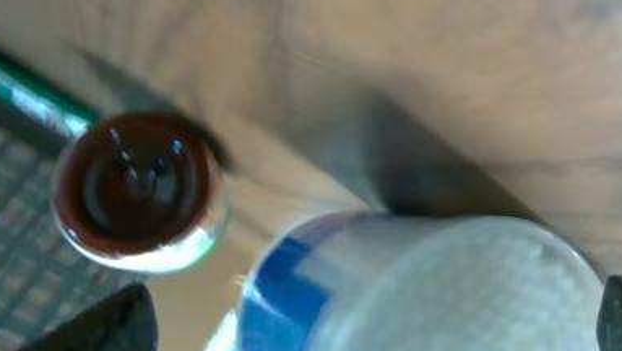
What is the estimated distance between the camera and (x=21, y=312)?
610mm

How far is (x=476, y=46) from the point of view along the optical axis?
7.1 centimetres

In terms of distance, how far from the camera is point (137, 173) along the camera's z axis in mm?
226

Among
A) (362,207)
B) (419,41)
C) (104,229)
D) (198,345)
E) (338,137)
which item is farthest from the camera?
(198,345)

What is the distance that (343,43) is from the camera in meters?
0.09

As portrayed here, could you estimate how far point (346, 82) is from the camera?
0.345 ft

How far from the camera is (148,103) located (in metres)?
0.24

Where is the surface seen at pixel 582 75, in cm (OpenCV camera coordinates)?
(3.5, -1.3, 6.3)

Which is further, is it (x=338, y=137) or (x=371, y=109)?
(x=338, y=137)

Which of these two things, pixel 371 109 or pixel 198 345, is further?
pixel 198 345

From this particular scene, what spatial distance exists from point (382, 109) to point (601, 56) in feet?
0.17

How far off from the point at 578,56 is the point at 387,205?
4.44 inches

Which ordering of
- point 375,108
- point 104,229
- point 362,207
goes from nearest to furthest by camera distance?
point 375,108, point 362,207, point 104,229

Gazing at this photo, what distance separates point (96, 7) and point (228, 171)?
0.14 metres

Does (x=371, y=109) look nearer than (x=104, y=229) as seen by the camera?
Yes

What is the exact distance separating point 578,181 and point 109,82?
0.727 ft

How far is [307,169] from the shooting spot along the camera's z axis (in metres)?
0.19

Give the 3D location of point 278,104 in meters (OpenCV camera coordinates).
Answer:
(-0.008, -0.019, 0.142)

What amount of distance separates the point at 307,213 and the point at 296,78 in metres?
0.15

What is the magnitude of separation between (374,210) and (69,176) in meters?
0.12

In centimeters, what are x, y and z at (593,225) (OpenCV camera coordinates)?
(5.5, 1.0, 9.9)

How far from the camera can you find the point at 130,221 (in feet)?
0.74

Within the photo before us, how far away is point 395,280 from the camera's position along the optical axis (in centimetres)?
10.9
